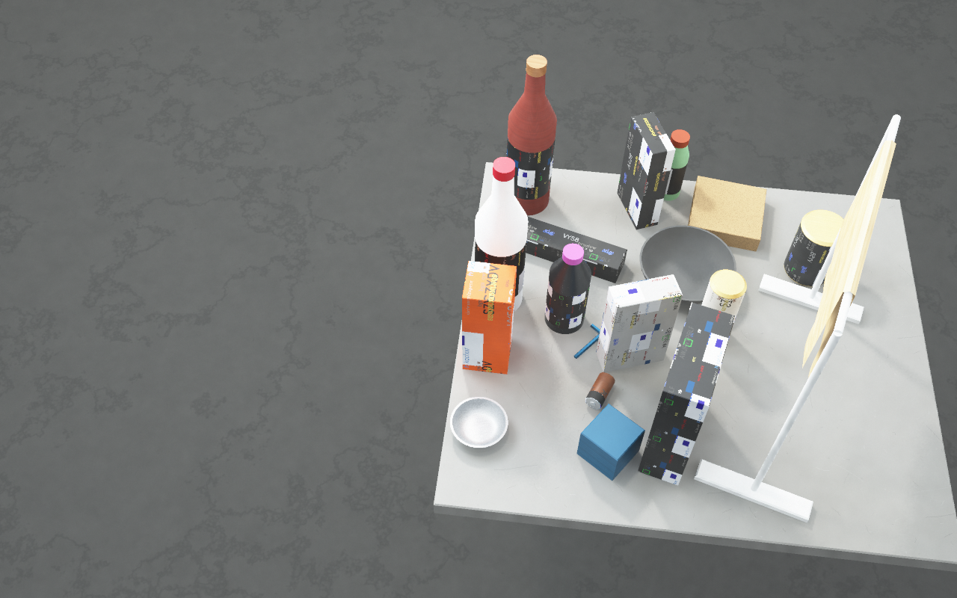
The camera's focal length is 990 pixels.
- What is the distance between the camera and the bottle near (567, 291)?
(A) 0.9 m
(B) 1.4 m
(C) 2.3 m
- B
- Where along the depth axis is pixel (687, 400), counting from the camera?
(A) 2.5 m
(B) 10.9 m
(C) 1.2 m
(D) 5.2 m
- C
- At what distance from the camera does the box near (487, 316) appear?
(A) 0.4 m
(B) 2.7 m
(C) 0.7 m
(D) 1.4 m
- D
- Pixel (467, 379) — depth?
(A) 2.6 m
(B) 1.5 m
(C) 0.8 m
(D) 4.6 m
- B
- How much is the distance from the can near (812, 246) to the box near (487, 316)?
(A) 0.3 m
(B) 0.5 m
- B
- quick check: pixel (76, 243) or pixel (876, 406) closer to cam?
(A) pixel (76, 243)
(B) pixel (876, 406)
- B
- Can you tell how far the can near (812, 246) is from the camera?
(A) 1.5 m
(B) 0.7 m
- A
